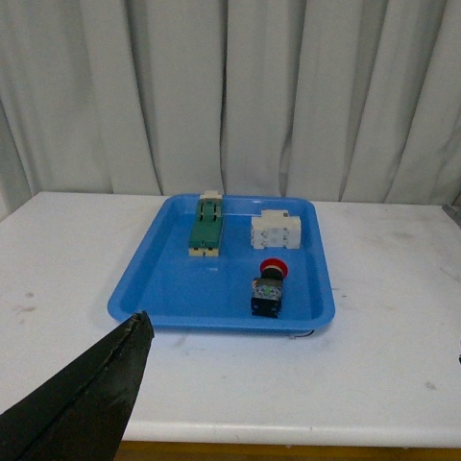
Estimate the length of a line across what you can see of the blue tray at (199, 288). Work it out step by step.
Actual span: about 26.3 cm
Edges: (132, 258), (327, 268)
Apparent span = sqrt((327 - 132)^2 + (268 - 258)^2) = 195 px
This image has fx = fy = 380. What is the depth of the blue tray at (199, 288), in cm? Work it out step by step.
Distance from the camera = focal length * actual span / apparent span = 380 * 26.3 / 195 = 51.3 cm
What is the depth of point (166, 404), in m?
0.369
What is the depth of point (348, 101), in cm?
62.9
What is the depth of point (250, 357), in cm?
42.1
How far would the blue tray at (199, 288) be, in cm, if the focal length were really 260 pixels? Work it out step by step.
Distance from the camera = focal length * actual span / apparent span = 260 * 26.3 / 195 = 35.1 cm
